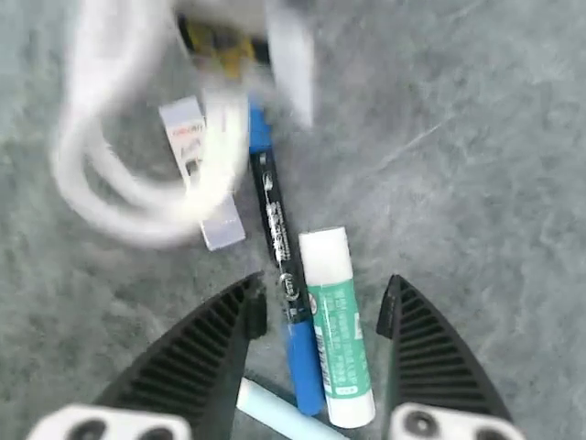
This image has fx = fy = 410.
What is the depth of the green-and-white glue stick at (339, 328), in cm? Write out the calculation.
Actual size: about 1.9 cm
Opposite edges: (315, 333), (360, 325)
Size in pixels = sqrt((360 - 315)^2 + (333 - 325)^2) = 46 px
Depth = focal length * actual size / size in pixels = 410 * 1.9 / 46 = 16.9 cm
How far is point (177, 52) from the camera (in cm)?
19.2
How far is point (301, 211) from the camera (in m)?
0.189
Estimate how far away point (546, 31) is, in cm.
21.2
